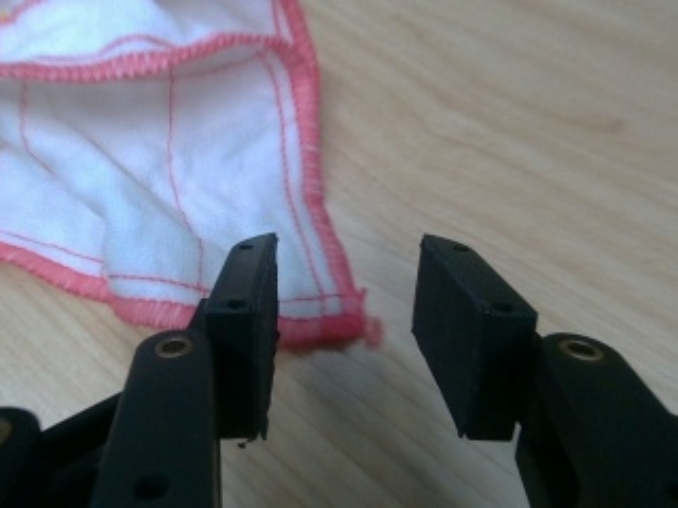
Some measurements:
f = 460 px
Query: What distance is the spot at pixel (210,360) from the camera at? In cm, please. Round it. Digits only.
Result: 6
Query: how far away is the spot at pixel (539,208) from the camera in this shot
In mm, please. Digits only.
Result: 152
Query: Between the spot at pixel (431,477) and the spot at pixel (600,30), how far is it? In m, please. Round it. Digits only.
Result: 0.19
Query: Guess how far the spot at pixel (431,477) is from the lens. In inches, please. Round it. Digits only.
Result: 4
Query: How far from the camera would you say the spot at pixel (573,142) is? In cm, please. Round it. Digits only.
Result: 17
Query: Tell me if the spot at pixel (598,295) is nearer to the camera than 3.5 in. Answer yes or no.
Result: No
